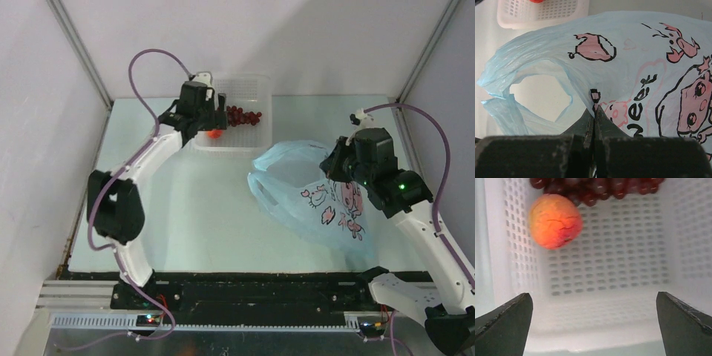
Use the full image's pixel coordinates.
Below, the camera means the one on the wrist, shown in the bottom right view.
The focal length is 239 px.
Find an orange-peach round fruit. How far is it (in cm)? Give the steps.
Position in the image: (555, 221)
Endpoints: (535, 201), (570, 241)
Size in pixels = sqrt((570 - 535)**2 + (241 - 201)**2) = 53 px
Physical size ~ 6.1 cm
Distance from the camera = focal length * physical size / size in pixels = 239 * 6.1 / 53 = 27.5 cm
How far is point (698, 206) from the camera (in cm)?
30.4
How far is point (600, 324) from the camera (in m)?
0.25
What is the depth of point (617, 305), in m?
0.31
